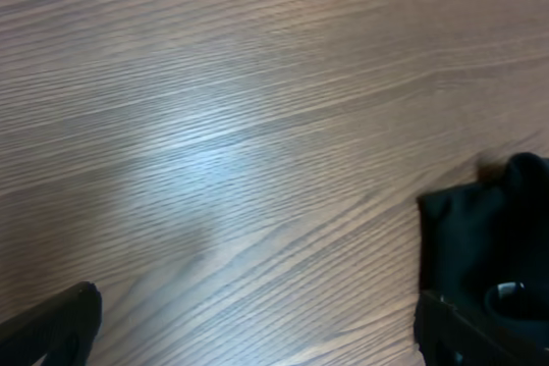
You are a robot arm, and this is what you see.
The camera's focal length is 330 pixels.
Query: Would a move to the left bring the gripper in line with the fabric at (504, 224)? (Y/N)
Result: N.
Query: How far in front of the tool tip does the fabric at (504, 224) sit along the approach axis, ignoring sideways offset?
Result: Approximately 8.5 inches.
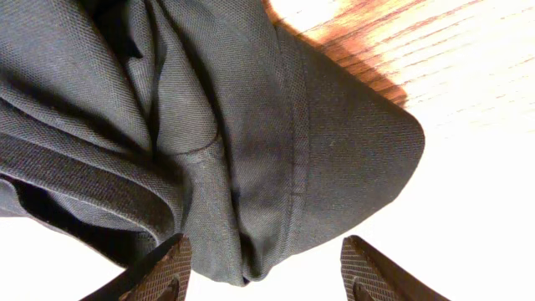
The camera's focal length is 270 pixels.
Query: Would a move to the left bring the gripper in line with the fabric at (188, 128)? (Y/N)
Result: Y.
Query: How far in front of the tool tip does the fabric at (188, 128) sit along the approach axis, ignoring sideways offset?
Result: Approximately 2.2 inches.
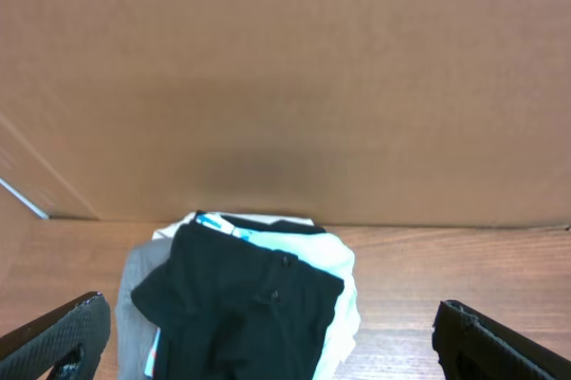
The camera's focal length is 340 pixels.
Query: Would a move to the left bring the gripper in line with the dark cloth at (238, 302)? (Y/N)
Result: Y.
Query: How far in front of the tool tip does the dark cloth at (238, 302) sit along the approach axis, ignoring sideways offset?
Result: Approximately 7.5 inches.
